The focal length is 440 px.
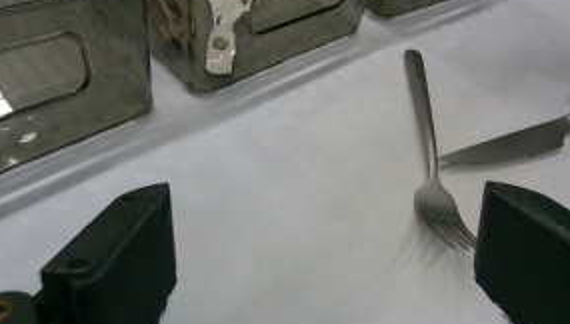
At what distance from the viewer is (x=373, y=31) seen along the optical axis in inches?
13.45

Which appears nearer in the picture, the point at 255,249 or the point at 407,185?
the point at 255,249

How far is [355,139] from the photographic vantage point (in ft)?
0.84

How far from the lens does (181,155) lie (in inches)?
8.96

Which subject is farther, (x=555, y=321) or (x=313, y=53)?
(x=313, y=53)

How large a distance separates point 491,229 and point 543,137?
0.23m

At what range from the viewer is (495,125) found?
28.8 centimetres

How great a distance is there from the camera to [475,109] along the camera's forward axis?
0.969 ft

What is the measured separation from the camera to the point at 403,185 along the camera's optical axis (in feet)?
0.78

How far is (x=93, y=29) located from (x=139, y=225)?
135 mm

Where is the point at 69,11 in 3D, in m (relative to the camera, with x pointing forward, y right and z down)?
(0.173, -0.085, -0.059)

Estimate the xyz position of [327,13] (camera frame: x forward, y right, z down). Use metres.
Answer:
(0.288, 0.028, -0.098)

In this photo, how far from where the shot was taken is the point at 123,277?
73 mm

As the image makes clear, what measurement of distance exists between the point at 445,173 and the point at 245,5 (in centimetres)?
14.5

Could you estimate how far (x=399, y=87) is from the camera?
29.9 centimetres

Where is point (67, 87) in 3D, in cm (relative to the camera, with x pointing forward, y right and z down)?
(24.5, -12.2, -4.2)

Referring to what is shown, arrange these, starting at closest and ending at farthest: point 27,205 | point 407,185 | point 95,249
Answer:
point 95,249
point 27,205
point 407,185

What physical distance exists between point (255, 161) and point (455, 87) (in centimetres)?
16.6

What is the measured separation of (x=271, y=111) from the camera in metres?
0.26

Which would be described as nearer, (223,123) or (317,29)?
(223,123)

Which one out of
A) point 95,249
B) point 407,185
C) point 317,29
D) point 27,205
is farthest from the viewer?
point 317,29

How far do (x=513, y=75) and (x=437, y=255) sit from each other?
195mm

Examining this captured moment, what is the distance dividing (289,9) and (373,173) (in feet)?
0.44
